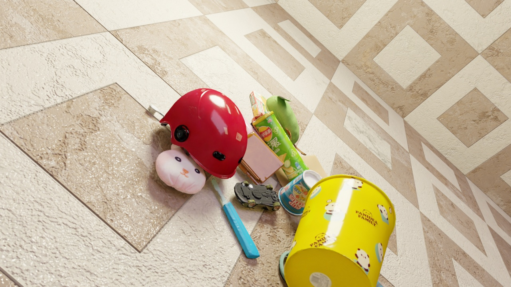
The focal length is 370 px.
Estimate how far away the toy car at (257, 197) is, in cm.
94.3
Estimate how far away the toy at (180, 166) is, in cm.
83.9
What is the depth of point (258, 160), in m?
0.99
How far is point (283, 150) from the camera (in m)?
1.06
